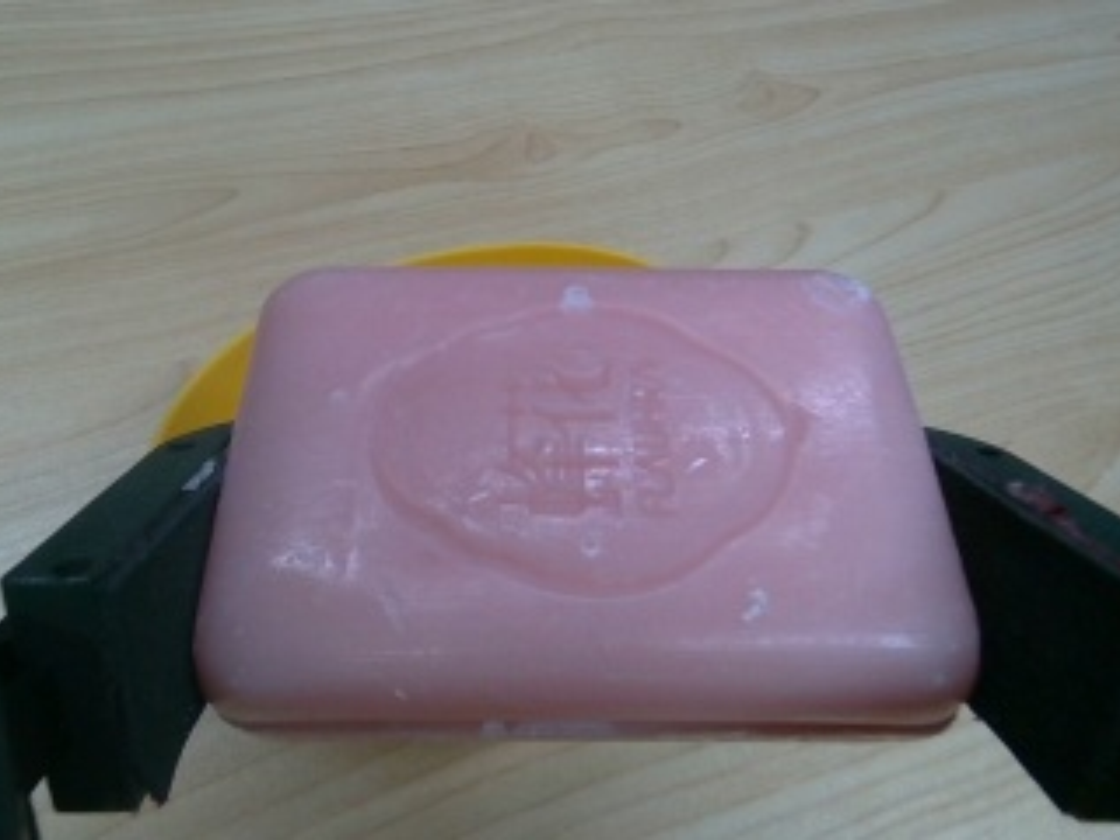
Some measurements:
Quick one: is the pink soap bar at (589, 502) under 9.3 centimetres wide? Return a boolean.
True
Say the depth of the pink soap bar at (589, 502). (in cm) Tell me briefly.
Estimated at 7.6 centimetres.
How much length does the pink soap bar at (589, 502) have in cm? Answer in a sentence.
That's around 7.5 centimetres.
